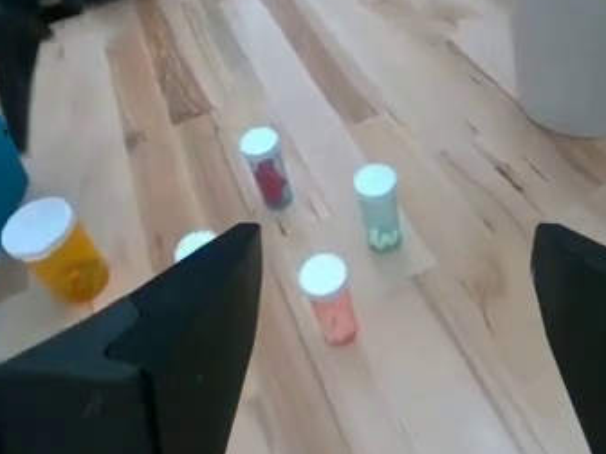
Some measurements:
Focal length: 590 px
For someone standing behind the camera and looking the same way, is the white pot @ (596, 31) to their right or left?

Right

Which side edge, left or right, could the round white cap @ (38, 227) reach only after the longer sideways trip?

Right

